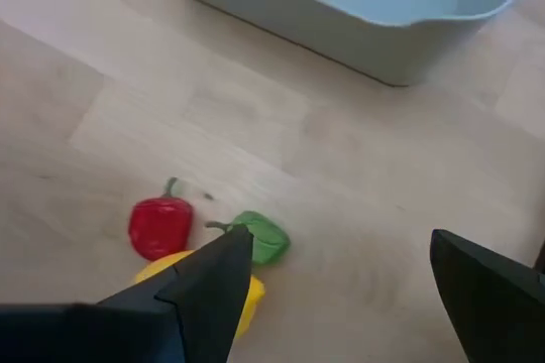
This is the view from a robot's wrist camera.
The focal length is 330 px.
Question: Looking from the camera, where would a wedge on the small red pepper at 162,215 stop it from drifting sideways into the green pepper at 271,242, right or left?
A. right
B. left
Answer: A.

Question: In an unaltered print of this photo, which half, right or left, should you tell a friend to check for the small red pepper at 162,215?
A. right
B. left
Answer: B.

